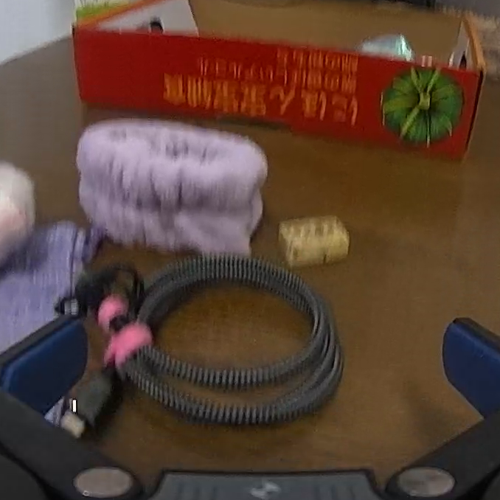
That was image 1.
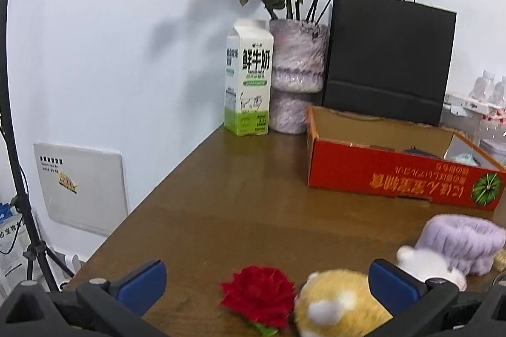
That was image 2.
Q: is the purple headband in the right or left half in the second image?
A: Right
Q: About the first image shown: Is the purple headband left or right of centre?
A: Left
